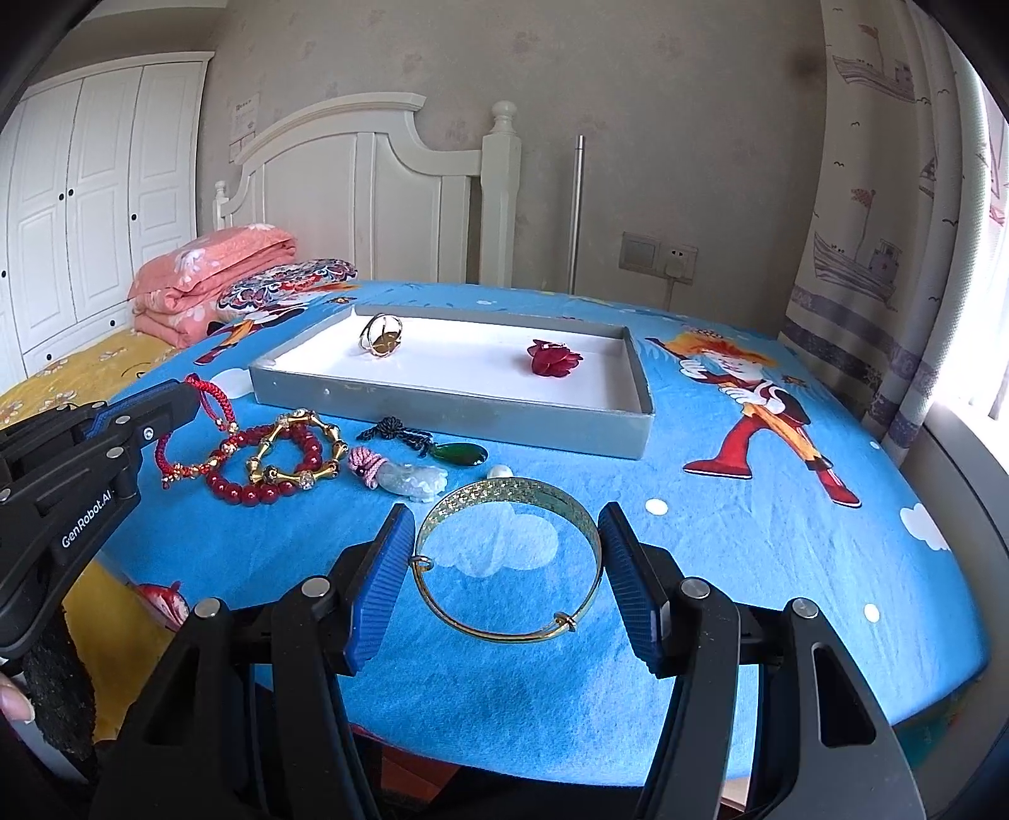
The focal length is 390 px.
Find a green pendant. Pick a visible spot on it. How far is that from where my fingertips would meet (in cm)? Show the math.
Where the fingertips would meet: pixel (510, 524), depth ≈ 12.9 cm
Green pendant: pixel (460, 453), depth ≈ 22.0 cm
Ahead = object depth − fingertip depth = 22.0 − 12.9 = 9.1 cm
Right of the fingertips ≈ -2.8 cm
Down from the fingertips ≈ -1.6 cm
Distance = √(ahead² + right² + down²) = √(9.1² + (-2.8)² + (-1.6)²) = 9.7 cm
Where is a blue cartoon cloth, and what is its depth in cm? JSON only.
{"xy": [779, 499], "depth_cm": 19.7}
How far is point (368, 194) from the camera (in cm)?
94.7
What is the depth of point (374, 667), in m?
0.114
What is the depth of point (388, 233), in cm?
98.1
